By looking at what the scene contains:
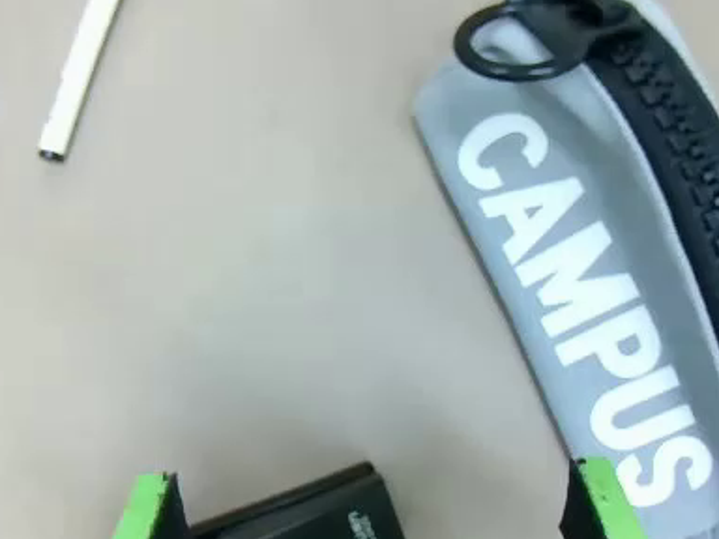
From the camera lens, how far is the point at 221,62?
0.26 m

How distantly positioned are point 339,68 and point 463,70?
5.4 centimetres

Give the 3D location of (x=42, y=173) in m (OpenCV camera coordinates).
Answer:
(-0.123, -0.039, 0.245)

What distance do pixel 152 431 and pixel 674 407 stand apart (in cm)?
19.0

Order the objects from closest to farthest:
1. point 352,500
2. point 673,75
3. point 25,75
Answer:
point 673,75, point 352,500, point 25,75

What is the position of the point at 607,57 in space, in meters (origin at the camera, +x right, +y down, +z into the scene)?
(0.075, -0.065, 0.191)

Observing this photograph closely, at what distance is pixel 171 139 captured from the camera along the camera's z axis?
0.835 feet

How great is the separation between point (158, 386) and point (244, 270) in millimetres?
54

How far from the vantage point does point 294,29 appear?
27.0 centimetres

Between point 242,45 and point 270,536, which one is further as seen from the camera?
point 242,45

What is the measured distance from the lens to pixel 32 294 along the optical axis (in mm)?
237

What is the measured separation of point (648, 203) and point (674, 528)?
0.405ft

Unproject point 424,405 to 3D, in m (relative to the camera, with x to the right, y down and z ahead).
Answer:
(0.025, 0.051, 0.253)

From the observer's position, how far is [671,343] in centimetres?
22.2

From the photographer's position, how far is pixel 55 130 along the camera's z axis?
0.24m

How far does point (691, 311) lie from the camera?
0.684 ft

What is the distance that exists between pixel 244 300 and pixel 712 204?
0.17 meters

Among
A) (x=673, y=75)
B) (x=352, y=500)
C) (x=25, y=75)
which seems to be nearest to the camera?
(x=673, y=75)

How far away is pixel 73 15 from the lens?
25.7 centimetres

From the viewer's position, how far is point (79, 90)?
249 mm

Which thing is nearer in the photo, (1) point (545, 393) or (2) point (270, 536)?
(2) point (270, 536)

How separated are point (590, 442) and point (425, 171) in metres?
0.12

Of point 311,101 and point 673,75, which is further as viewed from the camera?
point 311,101
